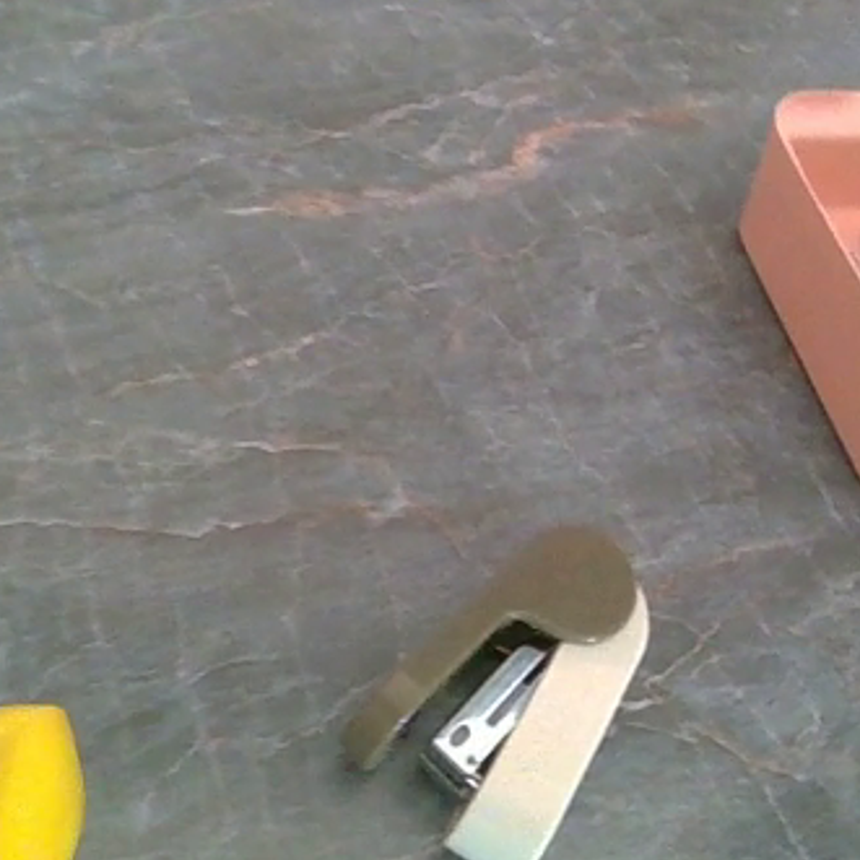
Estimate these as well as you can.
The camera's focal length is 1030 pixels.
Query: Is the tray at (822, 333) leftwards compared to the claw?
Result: no
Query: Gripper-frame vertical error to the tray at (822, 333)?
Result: 0.040 m down
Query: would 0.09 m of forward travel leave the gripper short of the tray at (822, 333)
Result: yes
